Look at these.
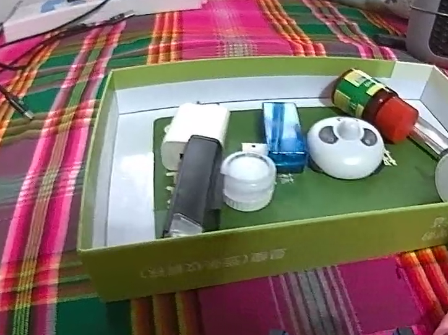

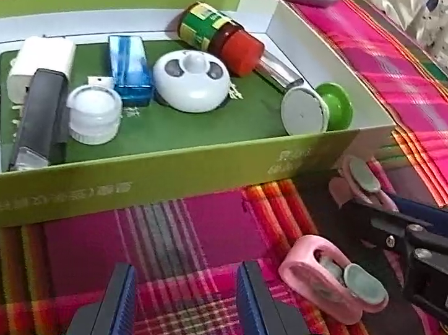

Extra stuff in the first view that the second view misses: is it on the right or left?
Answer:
left
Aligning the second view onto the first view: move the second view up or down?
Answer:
down
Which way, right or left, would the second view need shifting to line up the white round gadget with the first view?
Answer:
right
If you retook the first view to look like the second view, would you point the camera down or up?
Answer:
down
